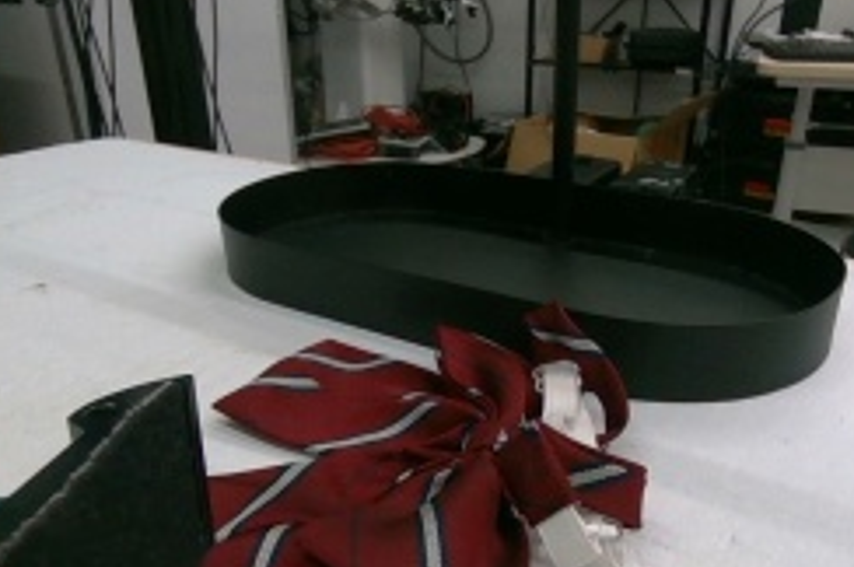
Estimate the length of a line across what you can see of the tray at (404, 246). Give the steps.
Real span ≈ 25.2 cm
Edges: (225, 233), (830, 324)
Span in pixels = sqrt((830 - 225)^2 + (324 - 233)^2) = 612 px
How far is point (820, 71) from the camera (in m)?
1.239
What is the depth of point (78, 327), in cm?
31.5
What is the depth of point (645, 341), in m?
0.254
